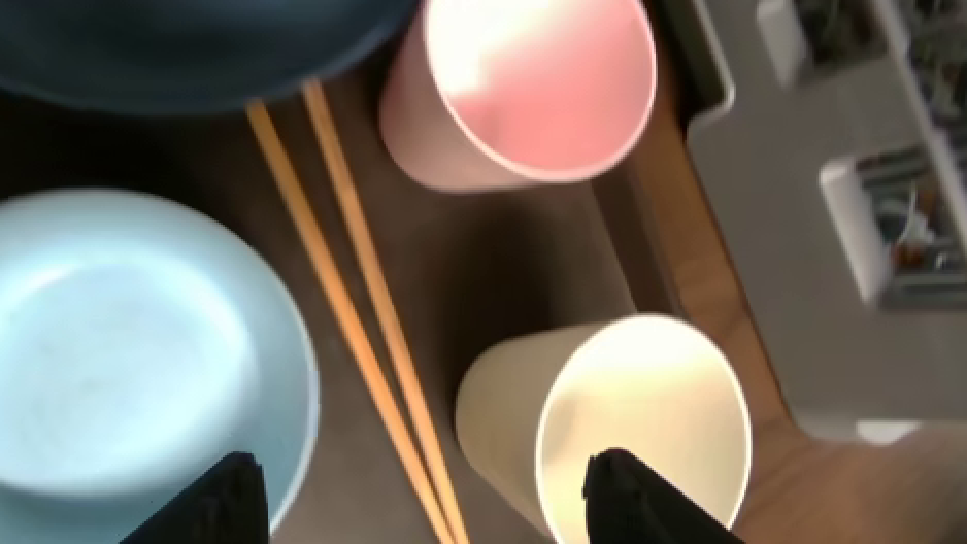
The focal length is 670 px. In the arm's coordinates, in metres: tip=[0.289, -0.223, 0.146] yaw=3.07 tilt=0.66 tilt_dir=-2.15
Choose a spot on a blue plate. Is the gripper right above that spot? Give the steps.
Blue plate: pixel (71, 353)
Where the gripper would land: (281, 398)
Error right in the image: about -0.063 m
Error up in the image: about 0.013 m
Image right, in the arm's axes = (cos(yaw), sin(yaw)) = (cos(3.07), sin(3.07)) = (-0.997, 0.072)
Image up, in the arm's axes = (-sin(yaw), cos(yaw)) = (-0.072, -0.997)
Move = error right * image right + error up * image up = -0.063 * (-0.997, 0.072) + 0.013 * (-0.072, -0.997) = (0.062, -0.017) m
New position = tip + move = (0.289, -0.223) + (0.062, -0.017) = (0.351, -0.240) m
Length of the move = sqrt(0.062^2 + (-0.017)^2) = 0.064 m
Lined up (within 0.02 m)? 0.064 >= 0.02, so no
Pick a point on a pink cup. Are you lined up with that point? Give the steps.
Pink cup: pixel (520, 91)
Where the gripper would land: (281, 398)
Error right in the image: about 0.086 m
Error up in the image: about 0.109 m
Image right, in the arm's axes = (cos(yaw), sin(yaw)) = (cos(3.07), sin(3.07)) = (-0.997, 0.072)
Image up, in the arm's axes = (-sin(yaw), cos(yaw)) = (-0.072, -0.997)
Move = error right * image right + error up * image up = 0.086 * (-0.997, 0.072) + 0.109 * (-0.072, -0.997) = (-0.094, -0.102) m
New position = tip + move = (0.289, -0.223) + (-0.094, -0.102) = (0.195, -0.325) m
Length of the move = sqrt((-0.094)^2 + (-0.102)^2) = 0.139 m
Lined up (within 0.02 m)? 0.139 >= 0.02, so no
